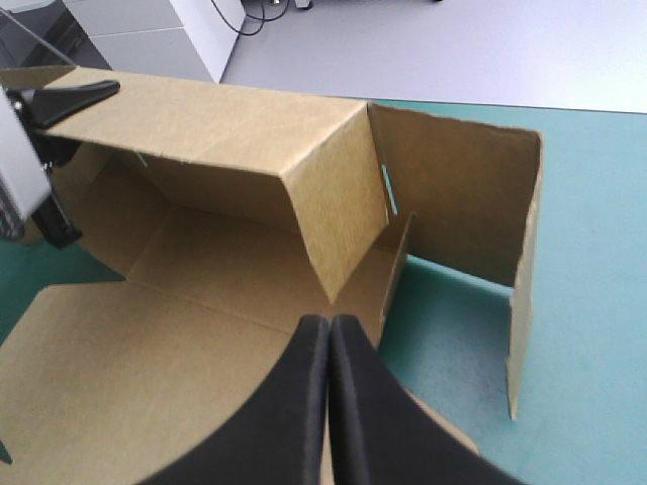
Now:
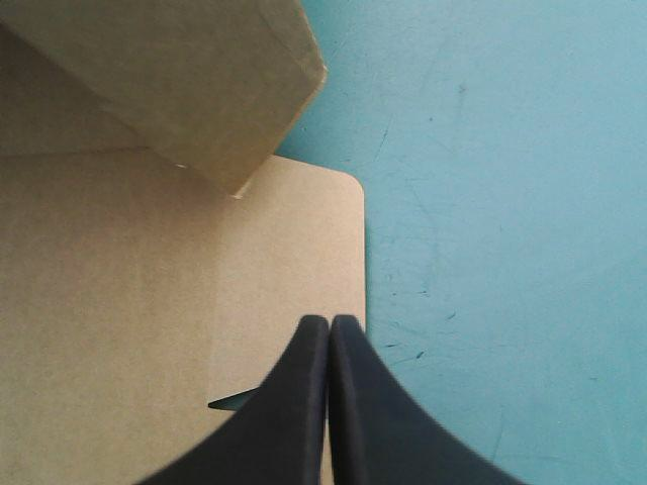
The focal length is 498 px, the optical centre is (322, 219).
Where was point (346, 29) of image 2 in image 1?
[415, 381]
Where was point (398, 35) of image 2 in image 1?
[474, 405]
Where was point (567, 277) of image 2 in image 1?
out of view
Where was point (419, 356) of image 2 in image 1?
out of view
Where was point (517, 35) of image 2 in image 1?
[618, 443]
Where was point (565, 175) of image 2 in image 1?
out of view
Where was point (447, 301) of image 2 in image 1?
out of view
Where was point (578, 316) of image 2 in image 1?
out of view
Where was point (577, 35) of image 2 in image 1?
out of view
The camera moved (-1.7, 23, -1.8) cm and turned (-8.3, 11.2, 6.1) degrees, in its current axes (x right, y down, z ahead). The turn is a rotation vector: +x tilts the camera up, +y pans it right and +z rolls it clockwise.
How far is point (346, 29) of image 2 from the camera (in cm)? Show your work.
In image 1: (415, 381)
Lens distortion: small
Without the rotation = (415, 381) rotated by (8.3, -11.2, -6.1) degrees = (327, 297)
Shift in y = 297 - 29 = 268 px
Pixels from centre = 297 - 219 = 78 px
Depth = (focal length * move down - pixels from centre * move ahead) / shift = (498 * 23 - 78 * (-1.8)) / 268 = (11454 - (-140.4)) / 268 = 11594.4 / 268 = 43.3 cm
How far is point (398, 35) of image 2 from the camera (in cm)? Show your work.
In image 1: (474, 405)
Lens distortion: small
Without the rotation = (474, 405) rotated by (8.3, -11.2, -6.1) degrees = (382, 310)
Shift in y = 310 - 35 = 275 px
Pixels from centre = 310 - 219 = 91 px
Depth = (focal length * move down - pixels from centre * move ahead) / shift = (498 * 23 - 91 * (-1.8)) / 275 = (11454 - (-163.8)) / 275 = 11617.8 / 275 = 42.2 cm
